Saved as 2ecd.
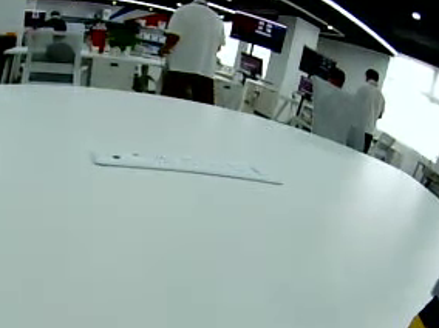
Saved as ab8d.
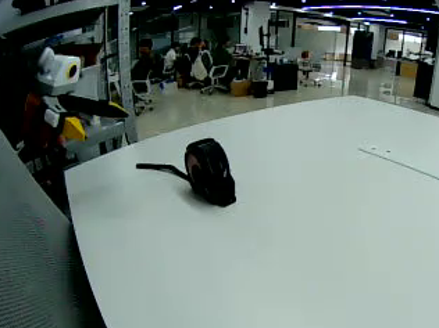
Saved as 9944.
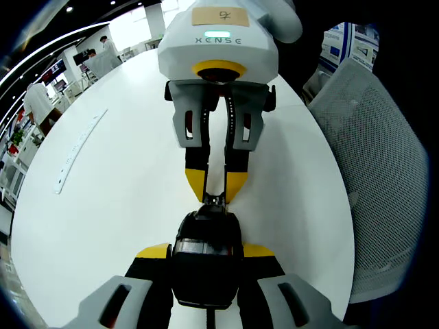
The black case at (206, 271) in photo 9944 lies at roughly 7 centimeters from the camera.
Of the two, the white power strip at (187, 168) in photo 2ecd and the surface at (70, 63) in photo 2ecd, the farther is the surface at (70, 63) in photo 2ecd.
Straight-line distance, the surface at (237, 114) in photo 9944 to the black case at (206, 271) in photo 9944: 12 centimeters.
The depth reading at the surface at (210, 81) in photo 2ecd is 284 centimeters.
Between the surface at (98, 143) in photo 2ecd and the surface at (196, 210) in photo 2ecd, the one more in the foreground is the surface at (196, 210) in photo 2ecd.
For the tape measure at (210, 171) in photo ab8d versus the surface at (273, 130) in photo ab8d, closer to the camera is the tape measure at (210, 171) in photo ab8d.
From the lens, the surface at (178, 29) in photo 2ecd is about 271 centimeters away.
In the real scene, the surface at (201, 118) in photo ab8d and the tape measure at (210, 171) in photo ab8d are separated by 358 centimeters, point to point.
